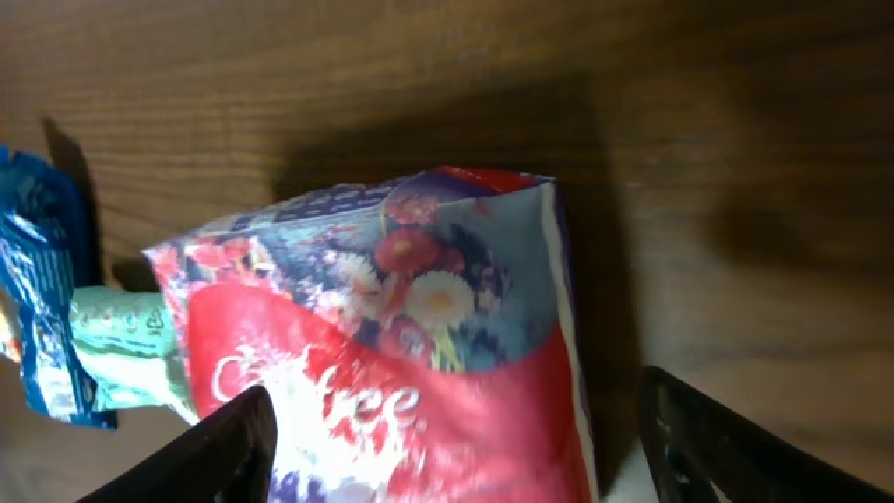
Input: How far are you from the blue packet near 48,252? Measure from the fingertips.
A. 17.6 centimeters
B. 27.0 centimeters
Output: B
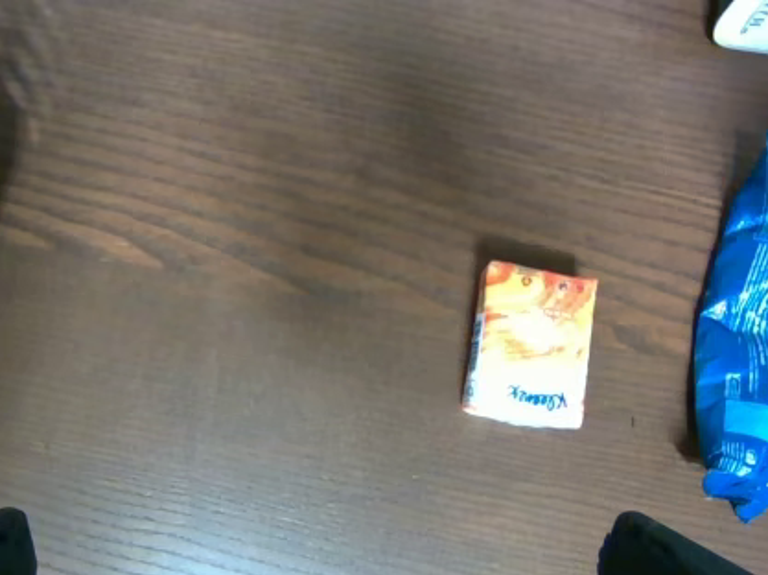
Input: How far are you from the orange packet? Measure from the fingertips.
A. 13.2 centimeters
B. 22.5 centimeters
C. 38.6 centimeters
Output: B
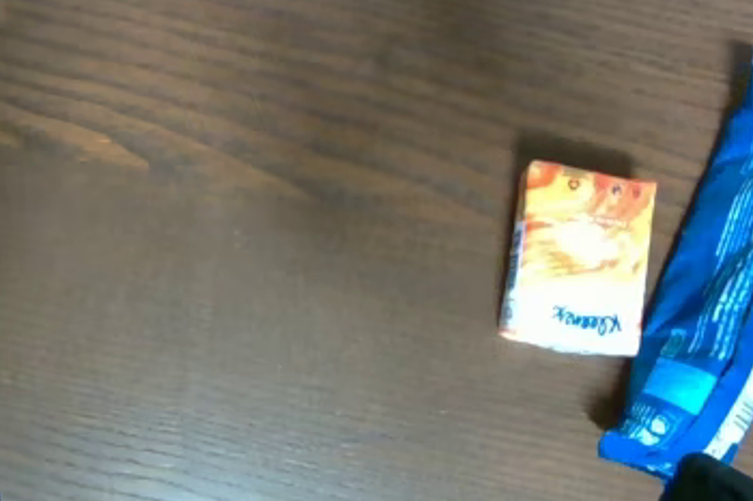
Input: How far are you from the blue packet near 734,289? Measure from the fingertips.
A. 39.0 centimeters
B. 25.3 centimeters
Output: B
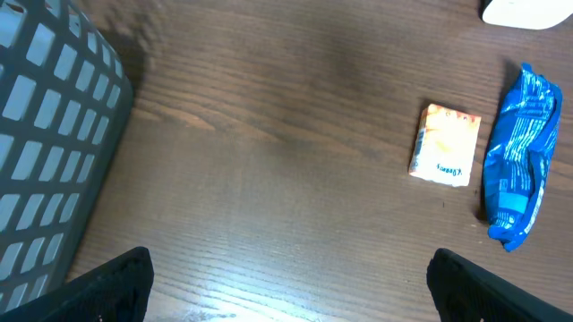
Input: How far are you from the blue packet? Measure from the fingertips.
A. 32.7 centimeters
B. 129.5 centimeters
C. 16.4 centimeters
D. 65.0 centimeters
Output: A
